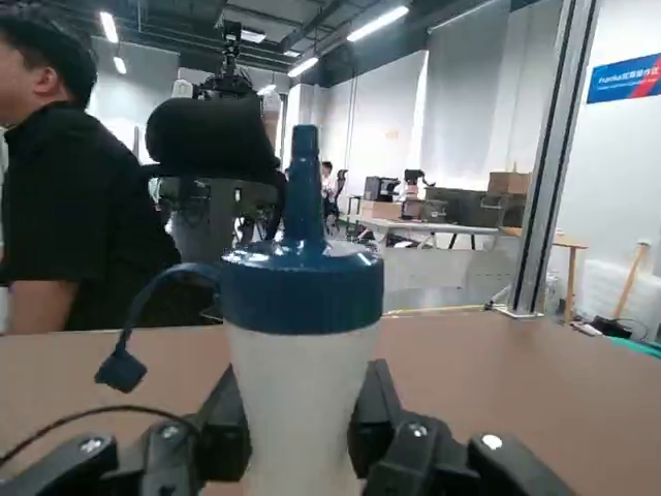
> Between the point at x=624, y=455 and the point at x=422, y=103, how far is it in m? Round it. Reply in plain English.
The estimated distance from the point at x=624, y=455 to the point at x=422, y=103 is 5.5 m.
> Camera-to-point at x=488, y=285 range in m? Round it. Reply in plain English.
Judging by eye, the point at x=488, y=285 is 2.8 m from the camera.
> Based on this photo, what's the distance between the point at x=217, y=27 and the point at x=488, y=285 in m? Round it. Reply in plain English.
As the crow flies, the point at x=217, y=27 to the point at x=488, y=285 is 5.1 m.
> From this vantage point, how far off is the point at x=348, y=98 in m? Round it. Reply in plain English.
Seen from the camera, the point at x=348, y=98 lies at a depth of 5.9 m.
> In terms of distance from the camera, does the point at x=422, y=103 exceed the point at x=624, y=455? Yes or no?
yes
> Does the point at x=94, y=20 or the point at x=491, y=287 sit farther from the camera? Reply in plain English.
Ranking the point at x=94, y=20 and the point at x=491, y=287 by depth, the farther comes out as the point at x=94, y=20.
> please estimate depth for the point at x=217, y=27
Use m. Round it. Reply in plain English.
The z-distance from the camera to the point at x=217, y=27 is 5.5 m.
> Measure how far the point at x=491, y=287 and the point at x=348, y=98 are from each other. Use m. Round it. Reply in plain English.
Taking depth into account, the point at x=491, y=287 and the point at x=348, y=98 are 3.9 m apart.
